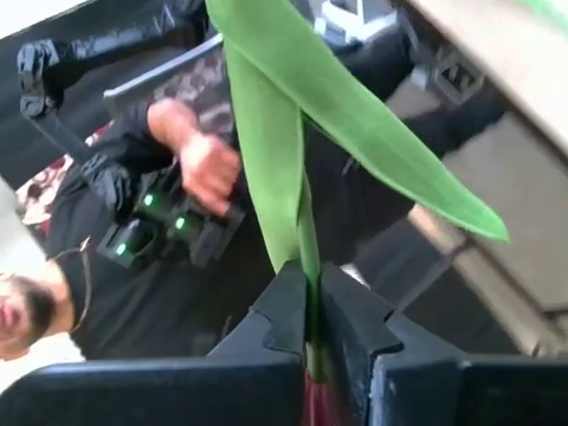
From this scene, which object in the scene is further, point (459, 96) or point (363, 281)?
point (363, 281)

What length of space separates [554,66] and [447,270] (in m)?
2.056

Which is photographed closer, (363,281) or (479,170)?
(479,170)

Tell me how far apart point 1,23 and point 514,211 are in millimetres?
2814

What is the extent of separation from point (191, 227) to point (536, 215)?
63.06 inches

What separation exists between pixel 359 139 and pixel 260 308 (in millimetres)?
48

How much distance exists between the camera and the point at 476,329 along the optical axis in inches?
86.80

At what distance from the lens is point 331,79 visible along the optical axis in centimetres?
9.2

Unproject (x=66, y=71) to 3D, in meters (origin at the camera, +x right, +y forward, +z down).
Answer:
(-0.365, 0.637, -0.237)

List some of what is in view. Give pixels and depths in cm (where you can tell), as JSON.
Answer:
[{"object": "person", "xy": [99, 250]}, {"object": "broad green leaf", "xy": [370, 131], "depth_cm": 9.5}]

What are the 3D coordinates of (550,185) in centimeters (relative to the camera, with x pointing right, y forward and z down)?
(102.1, 145.7, -10.6)

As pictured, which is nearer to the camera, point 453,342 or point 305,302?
point 305,302

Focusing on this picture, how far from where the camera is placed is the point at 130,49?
66.5 centimetres

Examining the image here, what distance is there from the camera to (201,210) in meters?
0.540

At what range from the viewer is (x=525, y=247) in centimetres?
176.9

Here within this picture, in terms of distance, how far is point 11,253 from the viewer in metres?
2.347

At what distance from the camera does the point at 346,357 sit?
7.4 centimetres

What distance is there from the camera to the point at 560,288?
174.8cm
